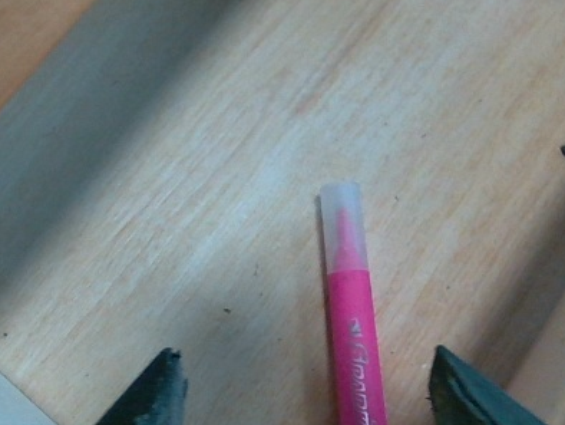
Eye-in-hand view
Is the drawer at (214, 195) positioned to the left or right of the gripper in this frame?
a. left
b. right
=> a
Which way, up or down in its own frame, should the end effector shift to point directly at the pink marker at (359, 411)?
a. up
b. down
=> b
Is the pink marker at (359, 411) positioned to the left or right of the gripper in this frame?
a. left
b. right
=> b
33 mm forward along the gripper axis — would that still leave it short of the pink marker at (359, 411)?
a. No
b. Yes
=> b
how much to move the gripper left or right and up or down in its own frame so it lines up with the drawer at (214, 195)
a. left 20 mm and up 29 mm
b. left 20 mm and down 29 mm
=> b
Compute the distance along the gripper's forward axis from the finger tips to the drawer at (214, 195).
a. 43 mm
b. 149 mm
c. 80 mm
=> b
